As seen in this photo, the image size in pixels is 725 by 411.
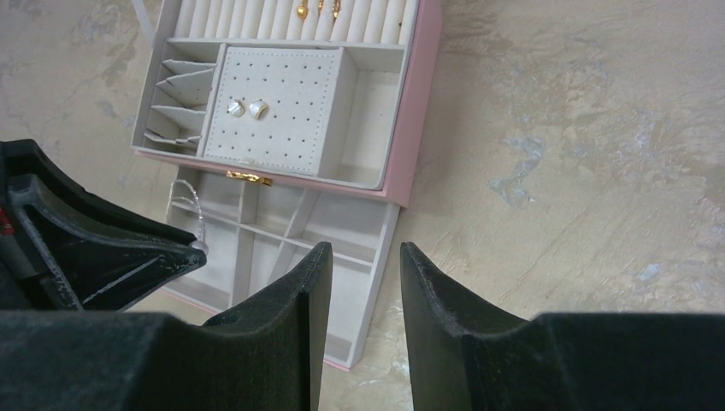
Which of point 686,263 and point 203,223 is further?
point 203,223

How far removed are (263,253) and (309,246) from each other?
0.061 m

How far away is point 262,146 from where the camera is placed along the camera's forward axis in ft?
0.925

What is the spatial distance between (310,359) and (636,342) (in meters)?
0.074

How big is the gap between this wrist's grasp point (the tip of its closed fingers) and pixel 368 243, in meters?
0.171

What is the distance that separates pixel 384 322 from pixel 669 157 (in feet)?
0.822

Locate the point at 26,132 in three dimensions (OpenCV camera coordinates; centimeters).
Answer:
(-44.9, -10.4, 48.0)

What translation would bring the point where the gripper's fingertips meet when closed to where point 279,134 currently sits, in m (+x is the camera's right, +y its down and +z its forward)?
(-0.066, -0.073, 0.129)

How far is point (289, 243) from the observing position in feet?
1.069

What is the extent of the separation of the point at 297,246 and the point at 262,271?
4.5cm

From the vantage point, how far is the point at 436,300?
86 mm

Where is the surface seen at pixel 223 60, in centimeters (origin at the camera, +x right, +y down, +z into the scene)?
(-11.8, -12.3, 29.9)

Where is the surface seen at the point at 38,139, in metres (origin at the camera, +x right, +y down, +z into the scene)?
(-0.426, -0.092, 0.471)

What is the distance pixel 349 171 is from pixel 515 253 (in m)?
0.146

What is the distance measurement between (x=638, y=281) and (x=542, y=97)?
6.13 inches

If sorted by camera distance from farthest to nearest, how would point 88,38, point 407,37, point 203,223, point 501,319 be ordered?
point 88,38 > point 203,223 > point 407,37 > point 501,319

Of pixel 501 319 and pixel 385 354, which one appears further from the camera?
pixel 385 354

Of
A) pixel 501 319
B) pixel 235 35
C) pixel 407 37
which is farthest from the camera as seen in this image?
pixel 235 35

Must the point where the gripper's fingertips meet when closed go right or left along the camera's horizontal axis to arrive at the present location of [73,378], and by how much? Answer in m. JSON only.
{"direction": "left", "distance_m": 0.023}

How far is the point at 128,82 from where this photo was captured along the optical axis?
43.3 cm

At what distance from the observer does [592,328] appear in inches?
1.32

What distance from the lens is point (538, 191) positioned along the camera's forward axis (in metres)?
0.291

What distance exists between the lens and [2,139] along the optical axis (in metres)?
0.491

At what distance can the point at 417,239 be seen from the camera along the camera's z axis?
0.316 m

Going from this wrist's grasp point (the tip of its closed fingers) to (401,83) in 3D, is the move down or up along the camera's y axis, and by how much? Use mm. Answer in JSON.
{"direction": "up", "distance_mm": 99}

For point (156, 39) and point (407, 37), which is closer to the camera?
point (407, 37)

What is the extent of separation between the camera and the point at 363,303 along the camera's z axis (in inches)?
12.05
